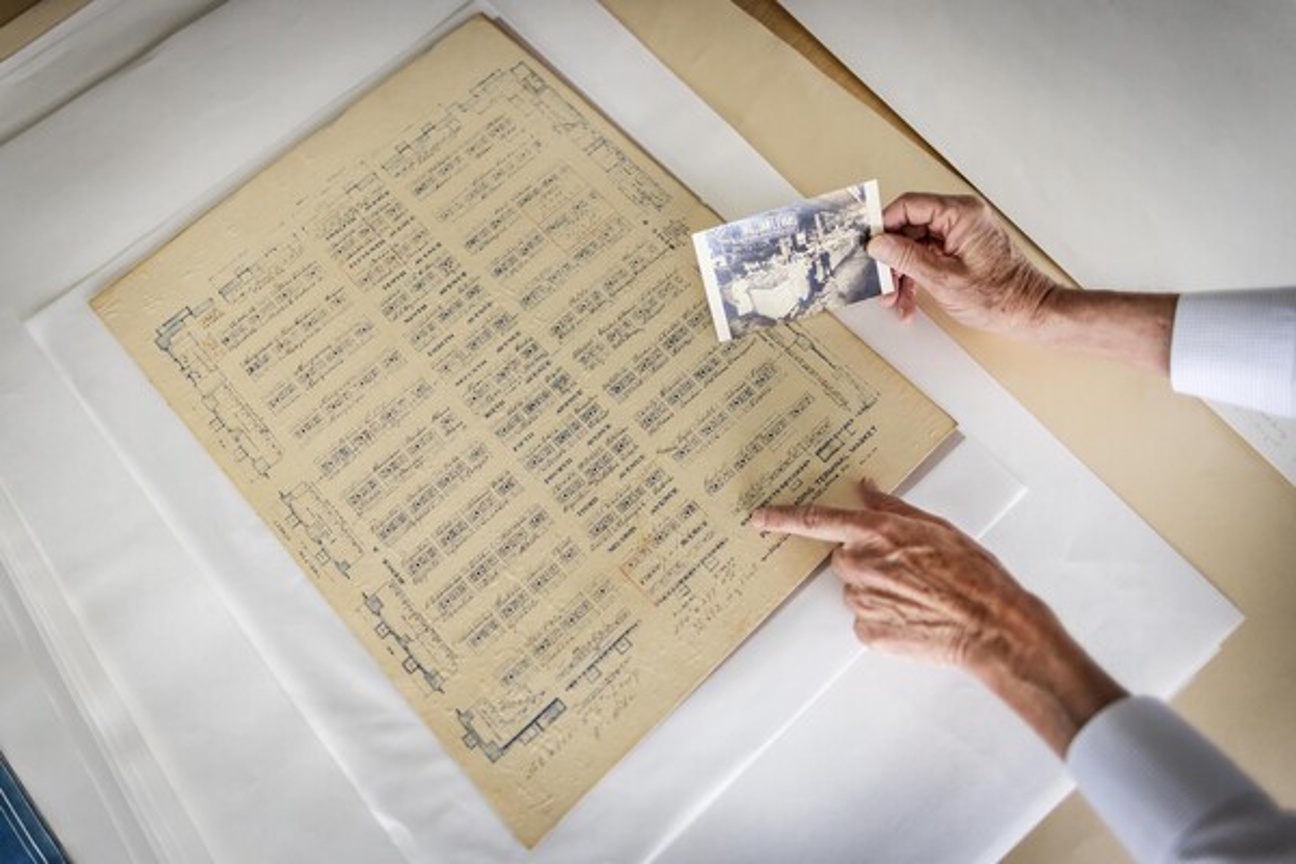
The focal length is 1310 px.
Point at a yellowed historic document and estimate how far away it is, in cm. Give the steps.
Pixel: (510, 409)
Edges: (277, 163), (731, 649)
Size in pixels = √((731 − 277)² + (649 − 163)²) = 665 px
Real size ≈ 46.0 cm
Depth = focal length × real size ÷ size in pixels = 1310 × 46.0 ÷ 665 = 90.6 cm
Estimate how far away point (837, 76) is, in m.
0.98
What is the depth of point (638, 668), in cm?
85.8
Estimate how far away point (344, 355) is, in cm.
91.6
